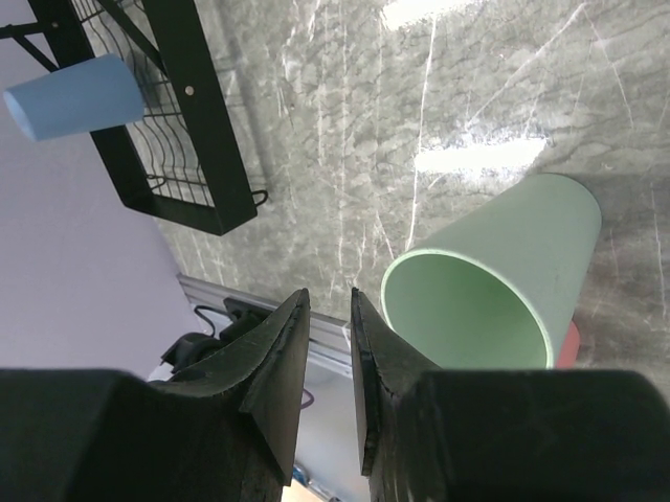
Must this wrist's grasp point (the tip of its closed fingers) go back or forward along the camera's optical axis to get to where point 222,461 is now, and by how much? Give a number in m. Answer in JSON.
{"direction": "back", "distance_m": 0.088}

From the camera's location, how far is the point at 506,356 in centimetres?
22.0

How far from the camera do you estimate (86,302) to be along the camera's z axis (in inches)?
29.40

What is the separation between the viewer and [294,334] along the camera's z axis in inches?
4.86

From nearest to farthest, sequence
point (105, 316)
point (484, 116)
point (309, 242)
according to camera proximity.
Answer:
point (484, 116) → point (309, 242) → point (105, 316)

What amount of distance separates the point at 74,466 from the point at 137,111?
1.942 feet

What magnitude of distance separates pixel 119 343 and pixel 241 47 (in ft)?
2.123

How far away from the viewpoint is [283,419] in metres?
0.107

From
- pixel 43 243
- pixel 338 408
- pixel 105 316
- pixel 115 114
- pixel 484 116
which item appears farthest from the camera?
pixel 105 316

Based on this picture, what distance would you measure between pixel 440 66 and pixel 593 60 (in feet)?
0.297

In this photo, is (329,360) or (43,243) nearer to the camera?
(329,360)

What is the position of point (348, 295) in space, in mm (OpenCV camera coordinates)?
(6, 53, 473)

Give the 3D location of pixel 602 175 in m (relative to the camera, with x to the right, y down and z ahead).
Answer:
(0.151, -0.043, 0.237)

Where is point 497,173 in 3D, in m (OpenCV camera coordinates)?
(0.106, -0.052, 0.280)

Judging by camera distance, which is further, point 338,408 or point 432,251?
point 338,408

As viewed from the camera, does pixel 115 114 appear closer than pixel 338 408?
Yes

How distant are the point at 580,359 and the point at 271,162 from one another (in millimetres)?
342

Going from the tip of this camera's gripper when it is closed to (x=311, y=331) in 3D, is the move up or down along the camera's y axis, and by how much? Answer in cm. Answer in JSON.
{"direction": "down", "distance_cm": 9.6}

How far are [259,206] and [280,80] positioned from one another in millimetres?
174

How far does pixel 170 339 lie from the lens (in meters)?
0.862

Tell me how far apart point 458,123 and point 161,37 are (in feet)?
0.870

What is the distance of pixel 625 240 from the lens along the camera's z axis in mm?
245

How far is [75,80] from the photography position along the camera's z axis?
474 mm

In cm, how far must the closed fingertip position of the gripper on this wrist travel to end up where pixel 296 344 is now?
2.6

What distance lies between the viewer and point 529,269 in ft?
0.558

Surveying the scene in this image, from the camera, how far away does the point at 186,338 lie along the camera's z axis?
0.604 meters

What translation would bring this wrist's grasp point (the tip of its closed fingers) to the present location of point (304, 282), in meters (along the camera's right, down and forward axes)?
(-0.044, 0.025, 0.378)
